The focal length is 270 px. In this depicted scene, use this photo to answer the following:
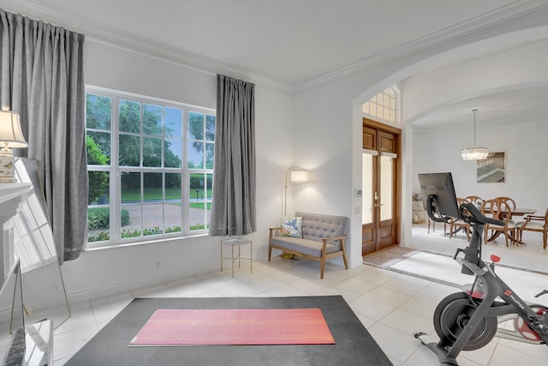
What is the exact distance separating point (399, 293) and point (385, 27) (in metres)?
3.20

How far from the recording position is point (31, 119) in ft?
8.75

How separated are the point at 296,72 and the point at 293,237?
276 centimetres

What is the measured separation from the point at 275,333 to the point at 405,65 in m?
3.65

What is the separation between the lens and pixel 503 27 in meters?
2.86

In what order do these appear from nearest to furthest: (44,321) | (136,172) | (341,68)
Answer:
(44,321)
(136,172)
(341,68)

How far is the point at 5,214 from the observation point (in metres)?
1.35

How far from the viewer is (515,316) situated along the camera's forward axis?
2.02 m

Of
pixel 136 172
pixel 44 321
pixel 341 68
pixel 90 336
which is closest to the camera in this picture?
pixel 44 321

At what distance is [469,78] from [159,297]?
18.4 ft

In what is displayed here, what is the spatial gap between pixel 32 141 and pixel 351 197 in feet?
13.3

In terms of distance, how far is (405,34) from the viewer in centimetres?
327

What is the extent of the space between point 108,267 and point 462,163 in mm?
9112

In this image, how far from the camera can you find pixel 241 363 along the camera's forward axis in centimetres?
208

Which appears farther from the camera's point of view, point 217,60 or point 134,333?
point 217,60

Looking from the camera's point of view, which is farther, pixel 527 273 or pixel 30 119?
pixel 527 273

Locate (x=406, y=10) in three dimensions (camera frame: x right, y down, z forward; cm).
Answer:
(138, -180, 280)

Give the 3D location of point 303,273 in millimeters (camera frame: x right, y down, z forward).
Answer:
(446, 1371, 4047)

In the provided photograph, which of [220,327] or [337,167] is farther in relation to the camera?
[337,167]

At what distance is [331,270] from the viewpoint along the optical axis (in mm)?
4199

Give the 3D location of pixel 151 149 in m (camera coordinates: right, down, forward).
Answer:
(-1.69, -0.46, 3.68)

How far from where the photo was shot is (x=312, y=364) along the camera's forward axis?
6.74ft

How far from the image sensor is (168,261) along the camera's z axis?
3.70 metres
